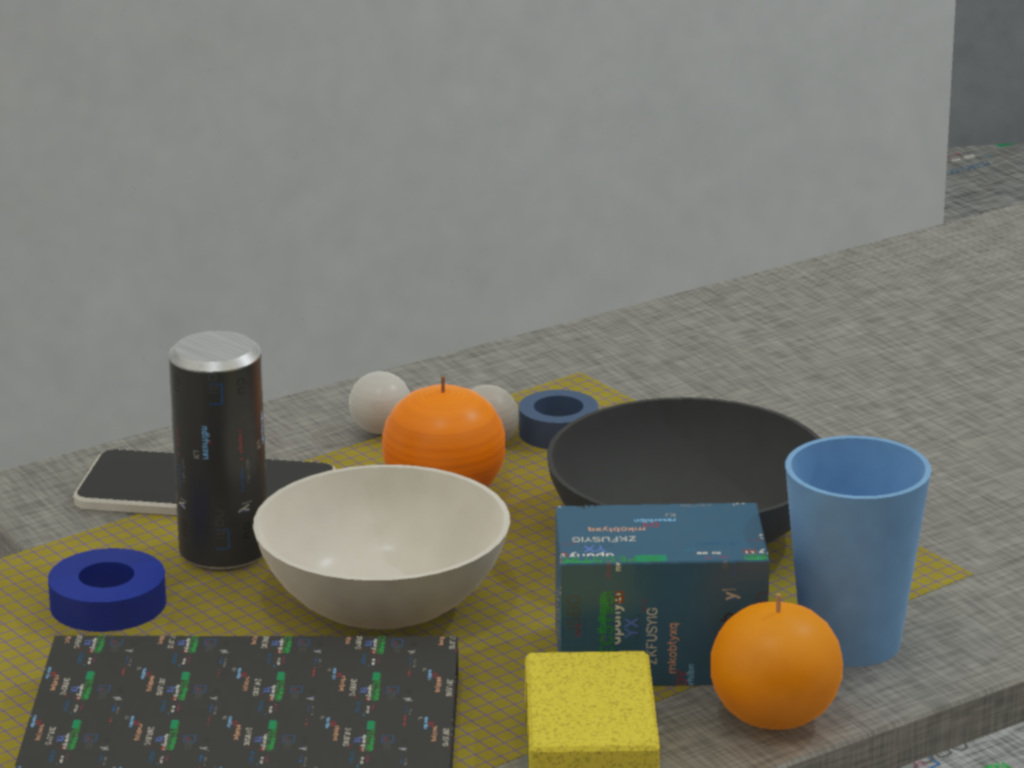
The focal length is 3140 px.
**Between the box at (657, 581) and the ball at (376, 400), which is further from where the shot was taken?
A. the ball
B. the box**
A. the ball

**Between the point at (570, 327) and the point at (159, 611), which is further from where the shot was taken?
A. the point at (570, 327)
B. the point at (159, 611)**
A. the point at (570, 327)

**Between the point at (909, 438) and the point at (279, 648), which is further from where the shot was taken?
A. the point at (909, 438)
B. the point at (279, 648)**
A. the point at (909, 438)

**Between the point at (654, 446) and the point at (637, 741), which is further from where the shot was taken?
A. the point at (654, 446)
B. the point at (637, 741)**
A. the point at (654, 446)

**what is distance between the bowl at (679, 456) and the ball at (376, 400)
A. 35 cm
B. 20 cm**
B. 20 cm

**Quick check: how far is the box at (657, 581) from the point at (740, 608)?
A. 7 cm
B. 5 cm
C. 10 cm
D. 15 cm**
B. 5 cm

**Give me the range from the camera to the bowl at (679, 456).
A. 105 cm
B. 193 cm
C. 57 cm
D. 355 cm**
B. 193 cm

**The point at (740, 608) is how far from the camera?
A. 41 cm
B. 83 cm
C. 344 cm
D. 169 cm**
D. 169 cm

